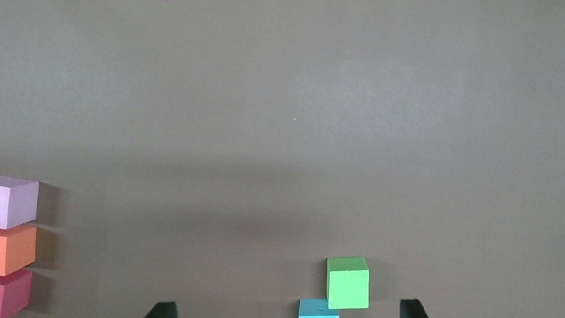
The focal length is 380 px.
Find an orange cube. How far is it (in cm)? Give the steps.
Location: (18, 240)
Edges: (18, 226), (18, 269)
Apparent size = 269 − 226 = 43 px
Actual size ≈ 6.6 cm
Distance from the camera = focal length × actual size ÷ apparent size = 380 × 6.6 ÷ 43 = 58.3 cm
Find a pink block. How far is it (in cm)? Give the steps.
Location: (16, 284)
Edges: (16, 271), (16, 313)
Apparent size = 313 − 271 = 42 px
Actual size ≈ 6.6 cm
Distance from the camera = focal length × actual size ÷ apparent size = 380 × 6.6 ÷ 42 = 59.7 cm
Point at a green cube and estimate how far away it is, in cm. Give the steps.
Location: (347, 273)
Edges: (347, 257), (347, 308)
Apparent size = 308 − 257 = 51 px
Actual size ≈ 7.9 cm
Distance from the camera = focal length × actual size ÷ apparent size = 380 × 7.9 ÷ 51 = 58.9 cm
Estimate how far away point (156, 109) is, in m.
0.586
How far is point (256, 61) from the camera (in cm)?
57.9
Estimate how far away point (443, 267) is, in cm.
61.4
